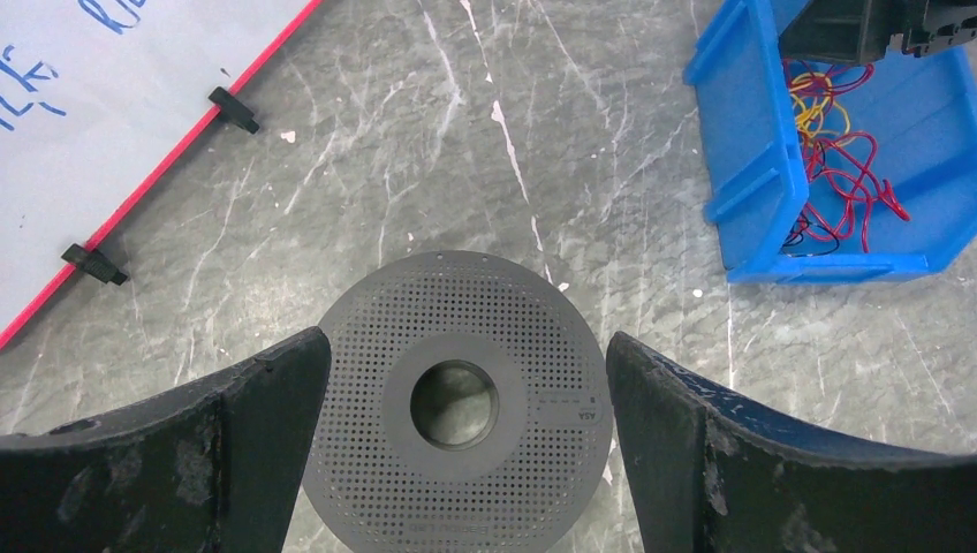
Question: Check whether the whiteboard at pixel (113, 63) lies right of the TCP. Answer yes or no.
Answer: No.

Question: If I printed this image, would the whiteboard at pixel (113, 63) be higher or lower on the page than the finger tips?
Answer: In the image, the whiteboard at pixel (113, 63) appears higher than the finger tips.

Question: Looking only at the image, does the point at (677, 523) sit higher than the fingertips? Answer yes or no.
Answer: No.

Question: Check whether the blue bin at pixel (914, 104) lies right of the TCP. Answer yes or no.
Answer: Yes.

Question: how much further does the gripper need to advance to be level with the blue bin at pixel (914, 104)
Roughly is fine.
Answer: The blue bin at pixel (914, 104): 0.27 meters.

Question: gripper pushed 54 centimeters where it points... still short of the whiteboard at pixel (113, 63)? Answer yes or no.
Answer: No.

